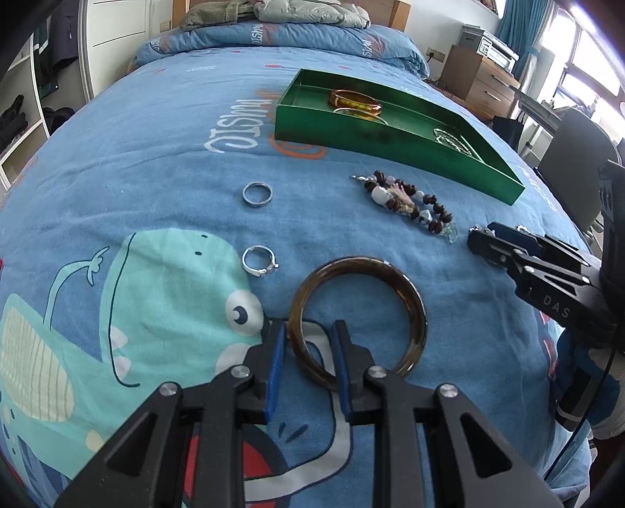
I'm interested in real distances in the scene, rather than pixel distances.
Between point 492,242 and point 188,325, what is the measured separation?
20.8cm

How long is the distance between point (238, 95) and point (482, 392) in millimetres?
413

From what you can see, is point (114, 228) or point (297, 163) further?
point (297, 163)

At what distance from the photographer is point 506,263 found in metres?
0.132

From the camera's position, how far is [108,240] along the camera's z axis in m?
0.122

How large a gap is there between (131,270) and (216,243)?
5.7 centimetres

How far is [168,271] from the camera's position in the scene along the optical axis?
0.119 meters

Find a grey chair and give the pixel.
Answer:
[574,164]

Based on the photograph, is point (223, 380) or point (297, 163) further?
point (297, 163)

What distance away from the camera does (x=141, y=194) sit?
14.5cm

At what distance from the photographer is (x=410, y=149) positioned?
0.192m

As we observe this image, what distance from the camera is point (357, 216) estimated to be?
0.159 metres

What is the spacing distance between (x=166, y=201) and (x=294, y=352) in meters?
0.132

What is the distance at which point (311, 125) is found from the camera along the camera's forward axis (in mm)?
184

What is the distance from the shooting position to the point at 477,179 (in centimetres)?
20.4

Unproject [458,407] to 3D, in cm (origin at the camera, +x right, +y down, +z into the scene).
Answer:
(4.8, 4.6, 5.5)

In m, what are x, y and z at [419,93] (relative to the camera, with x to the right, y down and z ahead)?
(0.315, -0.485, 0.507)

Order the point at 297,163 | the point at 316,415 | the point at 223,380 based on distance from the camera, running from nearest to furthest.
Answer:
the point at 223,380 → the point at 316,415 → the point at 297,163

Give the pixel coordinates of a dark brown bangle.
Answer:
(406,287)
